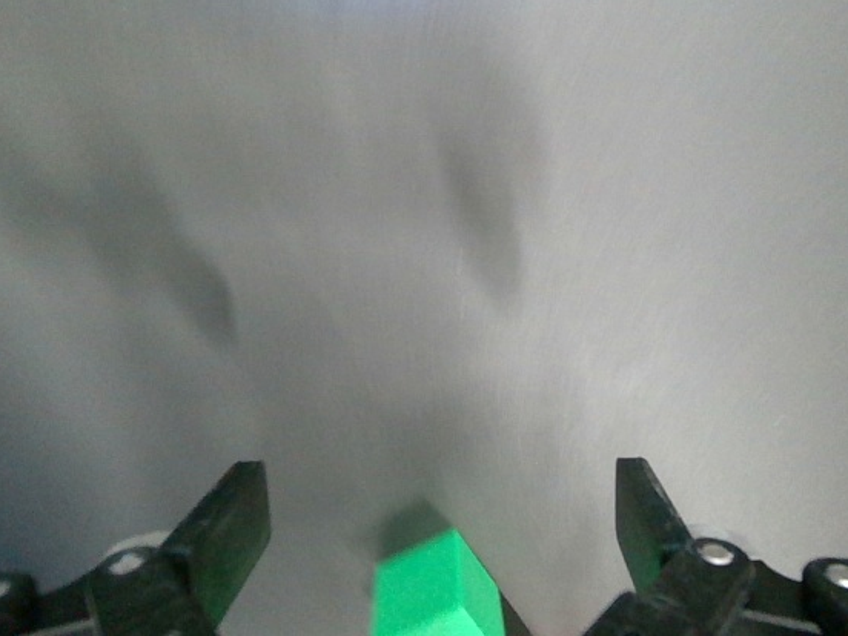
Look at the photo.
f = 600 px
Query: What would it take, sideways and vertically, for the arm to point at the green cube at pixel (433, 589)?
Result: left by 0.005m and down by 0.041m
